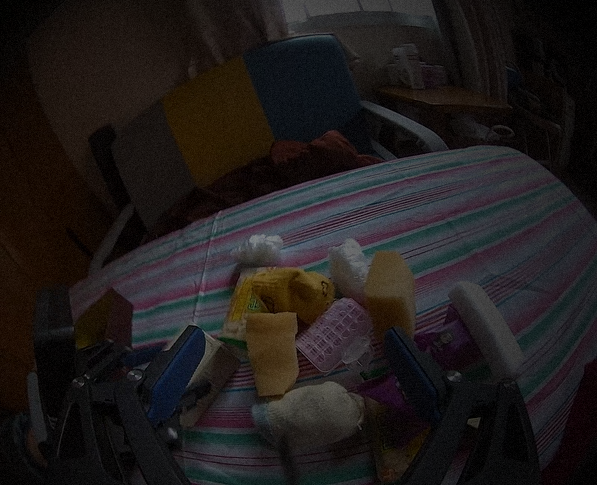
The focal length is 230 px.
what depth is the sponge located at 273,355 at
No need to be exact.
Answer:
16 centimeters
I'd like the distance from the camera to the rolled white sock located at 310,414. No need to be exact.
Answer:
13 centimeters
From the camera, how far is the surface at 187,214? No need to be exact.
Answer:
64 centimeters
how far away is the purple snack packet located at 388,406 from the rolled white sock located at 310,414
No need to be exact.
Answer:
5 centimeters
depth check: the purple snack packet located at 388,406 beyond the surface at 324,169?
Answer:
nope
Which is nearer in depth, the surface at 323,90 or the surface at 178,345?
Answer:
the surface at 178,345
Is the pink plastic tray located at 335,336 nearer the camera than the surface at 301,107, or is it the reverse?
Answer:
the pink plastic tray located at 335,336
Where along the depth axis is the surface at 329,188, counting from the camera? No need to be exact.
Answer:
38 centimeters
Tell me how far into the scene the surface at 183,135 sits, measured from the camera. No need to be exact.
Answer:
77 centimeters
